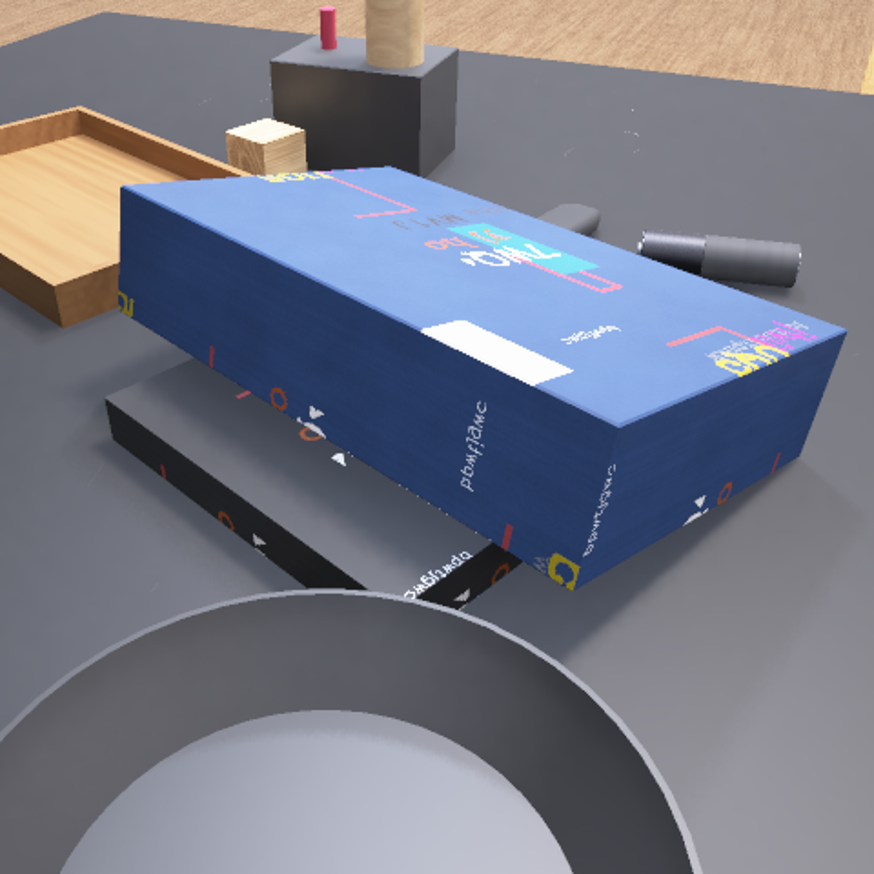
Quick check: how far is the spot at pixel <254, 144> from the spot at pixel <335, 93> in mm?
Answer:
42
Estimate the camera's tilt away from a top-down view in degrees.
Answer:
55
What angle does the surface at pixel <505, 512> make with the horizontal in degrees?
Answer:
78
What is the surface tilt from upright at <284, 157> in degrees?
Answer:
0
